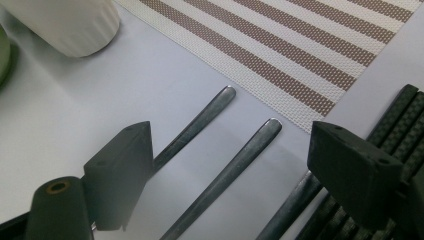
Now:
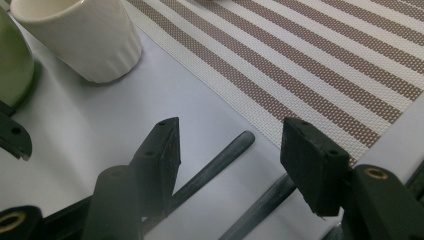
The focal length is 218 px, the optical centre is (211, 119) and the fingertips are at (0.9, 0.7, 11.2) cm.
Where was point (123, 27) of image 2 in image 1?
[97, 0]
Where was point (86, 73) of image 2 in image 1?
[63, 47]
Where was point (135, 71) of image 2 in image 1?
[115, 43]
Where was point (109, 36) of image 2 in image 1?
[82, 3]
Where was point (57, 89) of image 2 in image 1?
[37, 67]
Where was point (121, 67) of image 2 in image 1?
[99, 39]
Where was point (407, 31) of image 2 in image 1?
out of view
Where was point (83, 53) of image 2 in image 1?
[57, 22]
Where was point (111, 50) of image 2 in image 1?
[86, 20]
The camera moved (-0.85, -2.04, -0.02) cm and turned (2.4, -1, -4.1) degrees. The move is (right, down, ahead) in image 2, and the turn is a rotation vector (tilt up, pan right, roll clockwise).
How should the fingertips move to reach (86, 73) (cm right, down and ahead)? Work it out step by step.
Match in image 1: (63, 47)
Lens distortion: small
Without the rotation = (63, 47) rotated by (-2.4, 1, 4.1) degrees = (75, 48)
Parallax in y = 48 - 73 = -25 px
Pixels from centre = 48 - 119 = -71 px
Depth = (focal length × move down - pixels from centre × move ahead) / parallax = (218 × (-2.04) - (-71) × (-0.02)) / (-25) = (-444.72 - 1.42) / (-25) = -446.14 / (-25) = 17.8 cm
Right of the camera = (x - centre x) × depth / focal length = (86 - 211) × 17.8 / 218 = -10.2 cm
Down from the camera = (y - centre y) × depth / focal length = (73 - 119) × 17.8 / 218 = -3.8 cm
From the fingertips = (right, down, depth) - fingertips = (-10.2, -3.8, 17.8) - (0.9, 0.7, 11.2) = (-11.1, -4.5, 6.6) cm
Between the fingers? no
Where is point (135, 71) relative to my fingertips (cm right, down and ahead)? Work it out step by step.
Match in image 1: (115, 43)
Lens distortion: small
Without the rotation = (115, 43) rotated by (-2.4, 1, 4.1) degrees = (126, 47)
Parallax in y = 47 - 71 = -24 px
Pixels from centre = 47 - 119 = -72 px
Depth = (focal length × move down - pixels from centre × move ahead) / parallax = (218 × (-2.04) - (-72) × (-0.02)) / (-24) = (-444.72 - 1.44) / (-24) = -446.16 / (-24) = 18.6 cm
Right of the camera = (x - centre x) × depth / focal length = (135 - 211) × 18.6 / 218 = -6.5 cm
Down from the camera = (y - centre y) × depth / focal length = (71 - 119) × 18.6 / 218 = -4.1 cm
From the fingertips = (right, down, depth) - fingertips = (-6.5, -4.1, 18.6) - (0.9, 0.7, 11.2) = (-7.4, -4.8, 7.4) cm
Between the fingers? no
